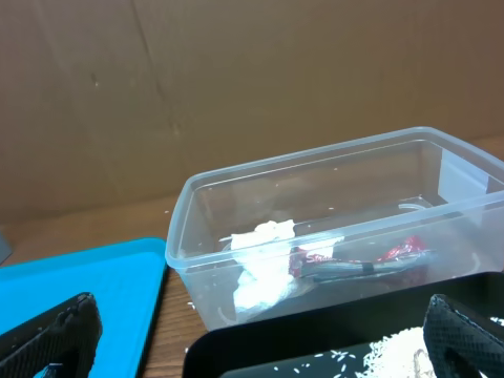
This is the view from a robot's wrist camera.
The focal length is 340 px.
### What distance is the black tray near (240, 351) from the robot's fingertips?
A: 36.8 centimetres
B: 64.9 centimetres
C: 114.3 centimetres
D: 20.9 centimetres
D: 20.9 centimetres

